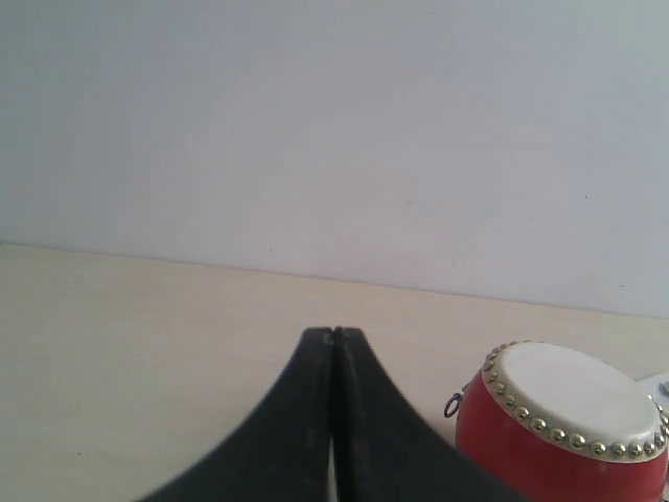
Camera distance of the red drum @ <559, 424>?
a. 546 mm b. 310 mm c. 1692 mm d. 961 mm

b

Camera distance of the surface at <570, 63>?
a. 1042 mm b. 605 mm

b

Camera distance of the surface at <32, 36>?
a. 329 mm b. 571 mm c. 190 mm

b

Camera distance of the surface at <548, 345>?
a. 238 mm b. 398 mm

b

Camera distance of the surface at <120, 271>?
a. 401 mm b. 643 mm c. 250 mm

b

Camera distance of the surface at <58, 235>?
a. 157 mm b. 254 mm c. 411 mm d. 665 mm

d

